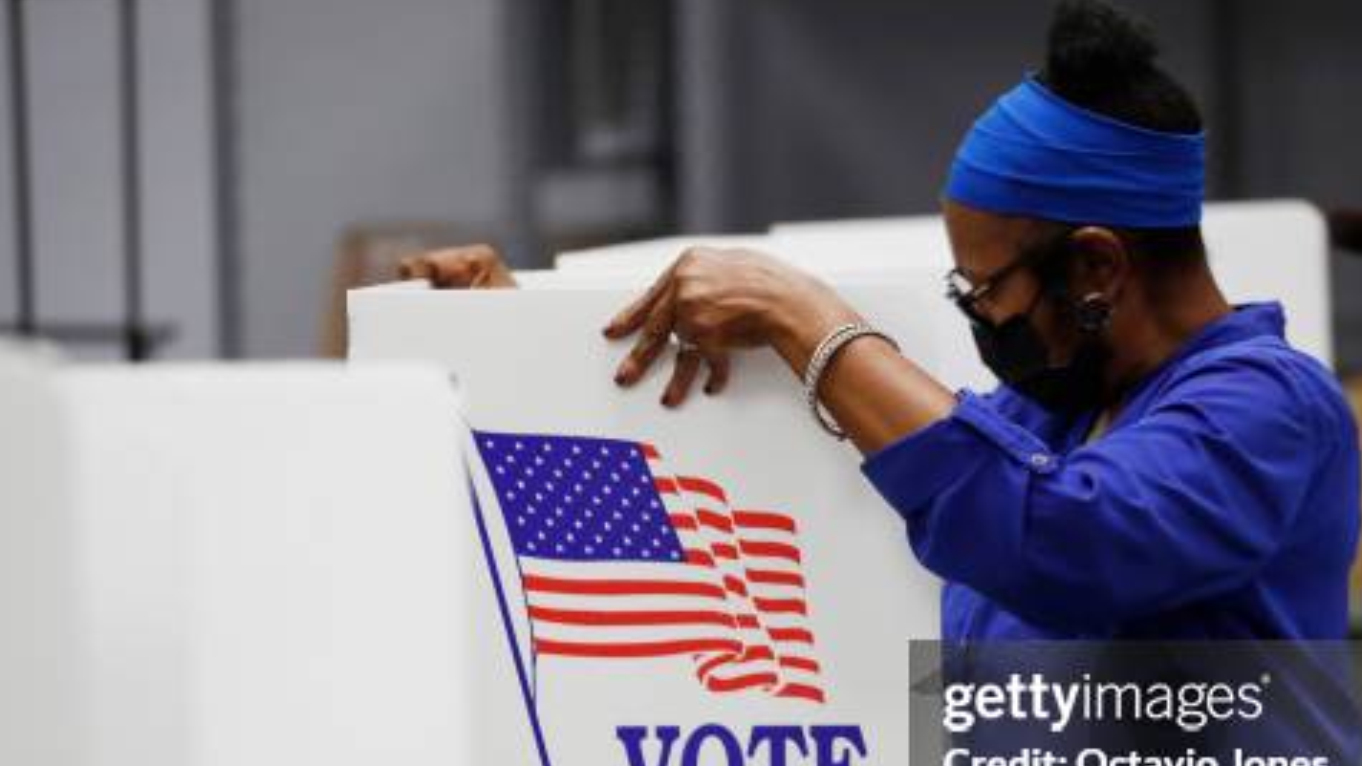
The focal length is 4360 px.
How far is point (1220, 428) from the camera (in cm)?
333.8
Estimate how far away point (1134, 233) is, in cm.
346.8
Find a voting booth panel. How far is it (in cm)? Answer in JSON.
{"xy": [678, 684], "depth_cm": 337.5}
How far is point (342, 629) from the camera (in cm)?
278.9
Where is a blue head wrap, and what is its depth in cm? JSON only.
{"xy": [1076, 164], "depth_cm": 340.7}
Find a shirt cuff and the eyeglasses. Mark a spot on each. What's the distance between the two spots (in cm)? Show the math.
Shirt cuff: pixel (950, 454), depth: about 325.3 cm
Eyeglasses: pixel (982, 291), depth: about 347.4 cm
Difference in the image plane: about 13.8 cm
Depth difference = 347.4 - 325.3 = 22.1 cm
Straight-line distance = sqrt(difference in the image plane^2 + depth difference^2) = sqrt(13.8^2 + 22.1^2) = 26.1 cm
